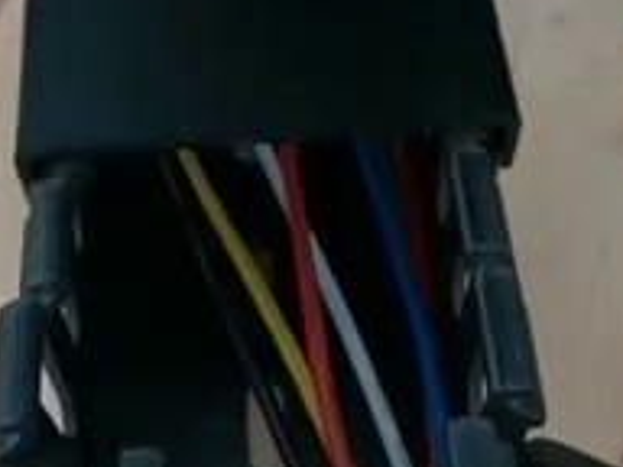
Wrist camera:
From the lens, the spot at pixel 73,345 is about 10 cm away.
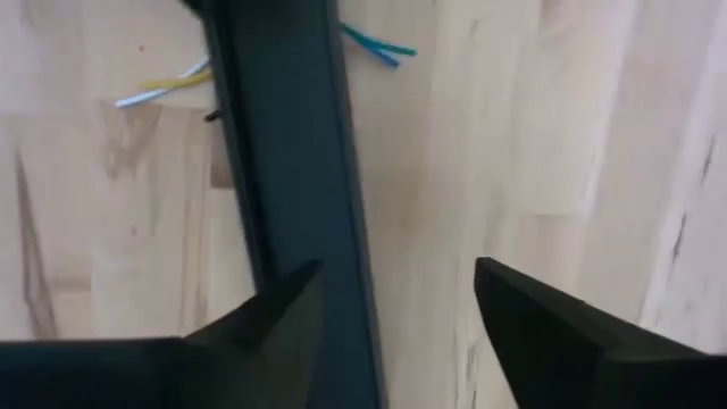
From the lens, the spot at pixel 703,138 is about 18 cm away.
